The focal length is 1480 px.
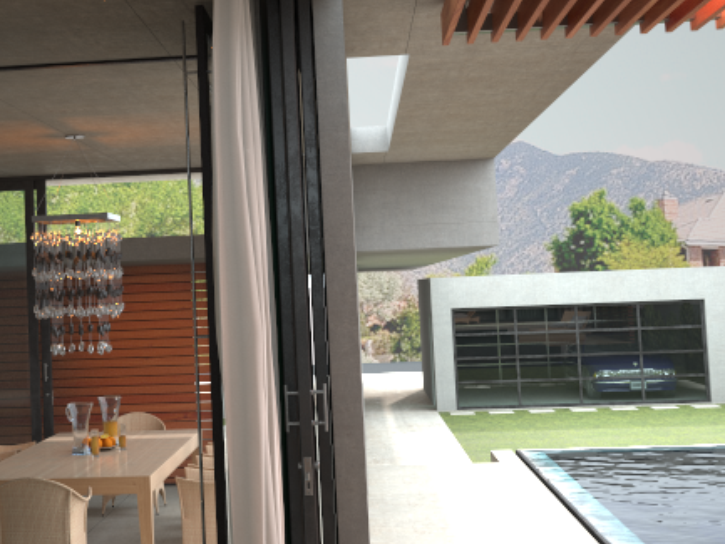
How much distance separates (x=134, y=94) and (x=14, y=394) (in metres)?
6.63

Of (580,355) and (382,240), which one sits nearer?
(382,240)

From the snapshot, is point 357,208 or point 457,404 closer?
point 357,208

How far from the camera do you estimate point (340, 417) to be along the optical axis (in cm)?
617

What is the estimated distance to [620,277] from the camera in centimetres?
3163

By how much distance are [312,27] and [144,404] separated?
1295 centimetres

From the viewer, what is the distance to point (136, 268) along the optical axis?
18.9 meters

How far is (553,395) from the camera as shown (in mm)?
31755

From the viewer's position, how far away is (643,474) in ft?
50.7

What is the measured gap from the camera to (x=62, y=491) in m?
9.11

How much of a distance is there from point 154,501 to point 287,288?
24.6 ft

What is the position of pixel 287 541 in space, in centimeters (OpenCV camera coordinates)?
(-33, 115, 643)

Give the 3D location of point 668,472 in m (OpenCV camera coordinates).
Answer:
(3.03, 1.99, 15.54)

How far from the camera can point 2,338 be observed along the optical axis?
1519 centimetres

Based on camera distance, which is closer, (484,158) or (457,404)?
(484,158)

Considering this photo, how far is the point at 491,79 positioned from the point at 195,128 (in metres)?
2.85

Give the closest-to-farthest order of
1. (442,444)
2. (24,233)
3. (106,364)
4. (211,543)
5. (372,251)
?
(211,543)
(24,233)
(372,251)
(106,364)
(442,444)

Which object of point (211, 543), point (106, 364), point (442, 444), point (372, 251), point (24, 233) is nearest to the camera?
point (211, 543)

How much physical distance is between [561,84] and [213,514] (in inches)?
147

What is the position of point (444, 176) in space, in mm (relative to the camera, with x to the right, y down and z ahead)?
(857, -1017, 15866)

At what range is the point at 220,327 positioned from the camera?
17.6 feet

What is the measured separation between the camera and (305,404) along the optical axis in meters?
6.00

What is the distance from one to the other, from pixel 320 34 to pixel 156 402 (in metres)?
13.2
